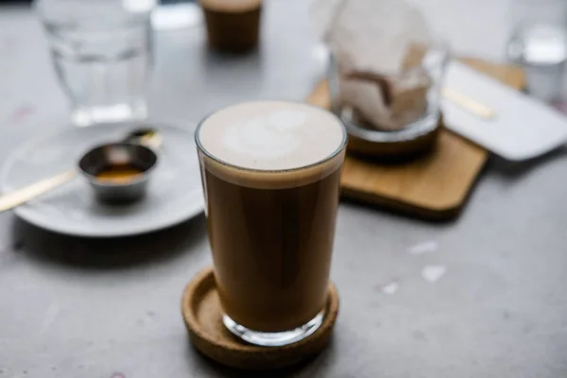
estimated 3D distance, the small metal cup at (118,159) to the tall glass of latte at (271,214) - 22cm.
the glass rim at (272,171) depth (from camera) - 61cm.
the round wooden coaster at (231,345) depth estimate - 67cm.
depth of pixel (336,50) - 87cm.
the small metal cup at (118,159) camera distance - 82cm.
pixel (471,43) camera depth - 111cm.
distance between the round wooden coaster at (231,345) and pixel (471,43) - 54cm.
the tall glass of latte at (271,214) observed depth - 63cm.
